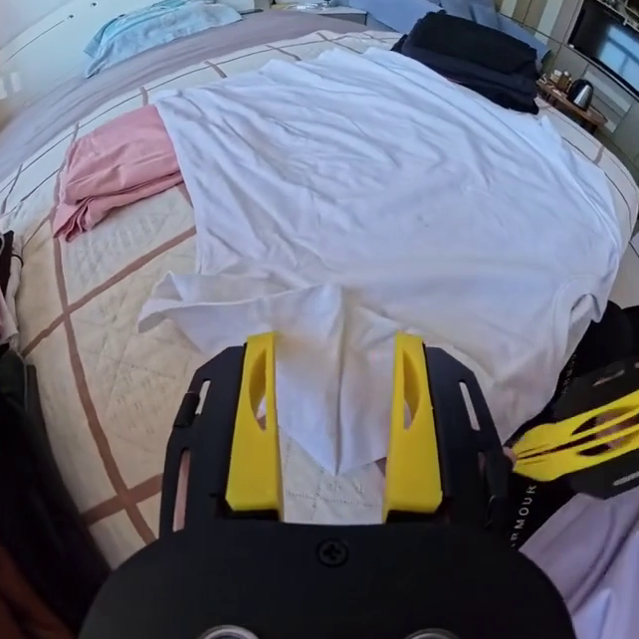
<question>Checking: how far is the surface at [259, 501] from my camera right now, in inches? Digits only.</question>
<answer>2.3</answer>
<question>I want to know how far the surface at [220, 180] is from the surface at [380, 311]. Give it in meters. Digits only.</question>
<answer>0.222</answer>
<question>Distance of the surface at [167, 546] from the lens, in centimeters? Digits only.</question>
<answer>4.2</answer>
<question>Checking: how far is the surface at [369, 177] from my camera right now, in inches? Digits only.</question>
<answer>11.6</answer>
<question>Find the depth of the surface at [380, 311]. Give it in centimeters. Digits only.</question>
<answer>22.8</answer>
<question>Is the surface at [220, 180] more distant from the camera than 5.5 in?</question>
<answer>Yep.</answer>
